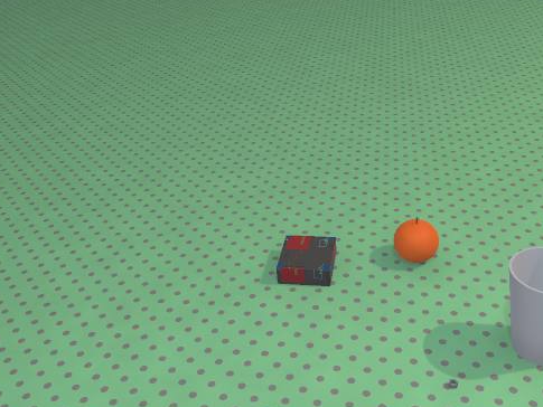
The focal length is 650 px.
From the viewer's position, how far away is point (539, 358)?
2.460 ft

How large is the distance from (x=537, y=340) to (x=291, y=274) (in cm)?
33.2

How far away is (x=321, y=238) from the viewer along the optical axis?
3.160 ft

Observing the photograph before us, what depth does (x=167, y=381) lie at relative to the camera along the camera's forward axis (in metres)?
0.782

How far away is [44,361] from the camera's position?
0.828 metres

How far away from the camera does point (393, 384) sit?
749 mm

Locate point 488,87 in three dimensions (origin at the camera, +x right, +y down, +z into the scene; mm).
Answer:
(509, -271, 1496)

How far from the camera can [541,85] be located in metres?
1.484

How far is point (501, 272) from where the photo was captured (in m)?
0.908

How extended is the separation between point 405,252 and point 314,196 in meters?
0.255

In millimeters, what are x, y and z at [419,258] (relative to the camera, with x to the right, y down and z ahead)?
(210, 79, 917)

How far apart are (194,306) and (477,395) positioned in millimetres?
384

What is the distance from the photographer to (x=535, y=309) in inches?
27.92

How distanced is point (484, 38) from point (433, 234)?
1.102 metres
